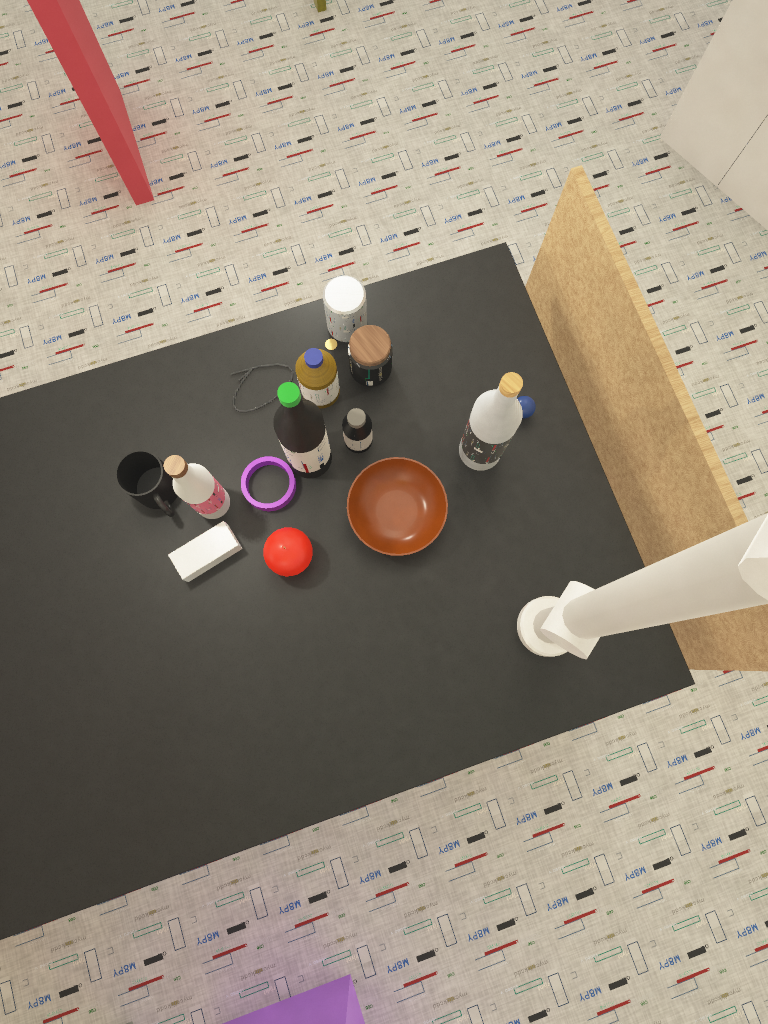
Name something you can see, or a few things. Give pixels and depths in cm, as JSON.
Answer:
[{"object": "bottle", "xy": [302, 433], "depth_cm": 100.3}]

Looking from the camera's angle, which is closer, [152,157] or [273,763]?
[273,763]

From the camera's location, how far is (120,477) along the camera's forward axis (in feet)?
3.669

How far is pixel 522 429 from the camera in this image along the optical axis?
122.6 cm

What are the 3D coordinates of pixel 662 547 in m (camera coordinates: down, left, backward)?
(0.068, -0.531, -1.301)

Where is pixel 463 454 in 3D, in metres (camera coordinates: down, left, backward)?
(-0.100, -0.138, -1.185)

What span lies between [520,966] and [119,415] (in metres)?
1.729

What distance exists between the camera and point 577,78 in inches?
95.92

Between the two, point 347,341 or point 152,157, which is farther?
point 152,157

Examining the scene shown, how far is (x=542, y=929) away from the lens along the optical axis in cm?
184.3

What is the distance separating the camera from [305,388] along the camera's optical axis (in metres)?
1.156

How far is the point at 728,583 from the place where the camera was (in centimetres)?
47.3

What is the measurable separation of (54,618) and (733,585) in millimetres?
1054

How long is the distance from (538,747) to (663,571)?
4.952 ft

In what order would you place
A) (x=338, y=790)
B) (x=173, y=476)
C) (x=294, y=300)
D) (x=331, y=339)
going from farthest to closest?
1. (x=294, y=300)
2. (x=331, y=339)
3. (x=338, y=790)
4. (x=173, y=476)

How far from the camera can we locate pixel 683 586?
1.770 feet

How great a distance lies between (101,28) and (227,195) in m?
0.845

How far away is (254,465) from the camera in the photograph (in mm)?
1184
